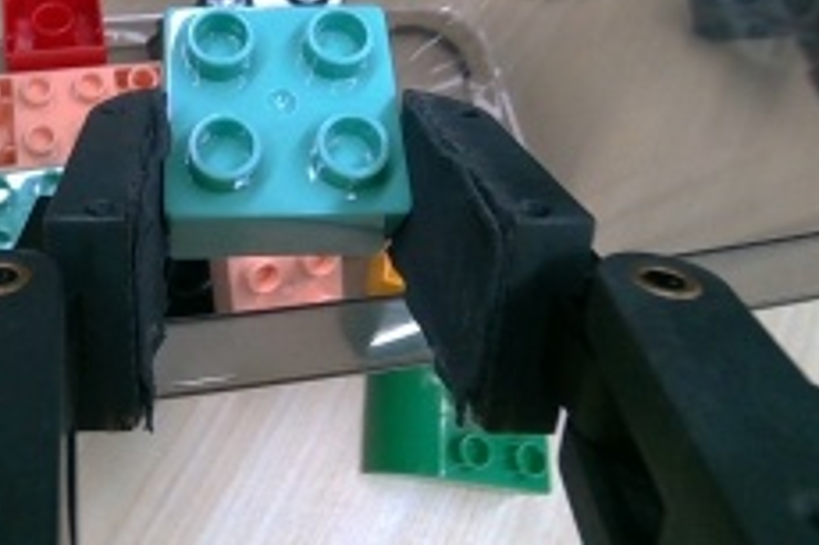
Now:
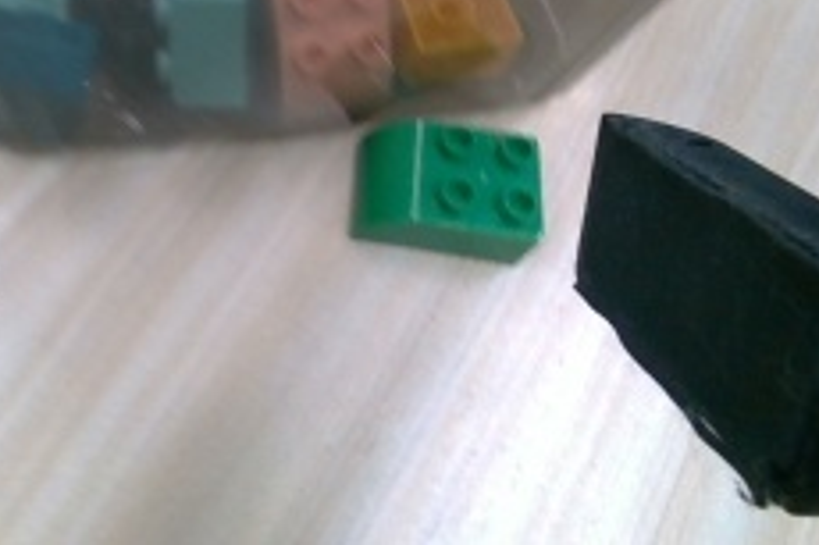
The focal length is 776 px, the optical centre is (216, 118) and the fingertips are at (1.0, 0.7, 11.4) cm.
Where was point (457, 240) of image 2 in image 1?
[470, 484]
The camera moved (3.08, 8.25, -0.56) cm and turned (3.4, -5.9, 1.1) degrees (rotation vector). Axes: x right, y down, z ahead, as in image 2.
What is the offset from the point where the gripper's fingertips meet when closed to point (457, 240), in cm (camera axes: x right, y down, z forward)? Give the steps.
In image 1: (470, 484)
Lens distortion: small
Corrected for the turn = (470, 484) rotated by (-3.4, 5.9, -1.1) degrees = (580, 553)
Parallax in y = 553 - 240 = 313 px
Pixels from centre = 553 - 118 = 435 px
Depth = (focal length * move down - pixels from centre * move ahead) / parallax = (776 * 8.25 - 435 * (-0.56)) / 313 = (6402 - (-243.6)) / 313 = 6645.6 / 313 = 21.2 cm
Right of the camera = (x - centre x) * depth / focal length = (457 - 216) * 21.2 / 776 = 6.6 cm
Down from the camera = (y - centre y) * depth / focal length = (240 - 118) * 21.2 / 776 = 3.3 cm
From the fingertips = (right, down, depth) - fingertips = (6.6, 3.3, 21.2) - (1.0, 0.7, 11.4) = (5.6, 2.6, 9.8) cm
Would the fingertips close on that exact spot? no
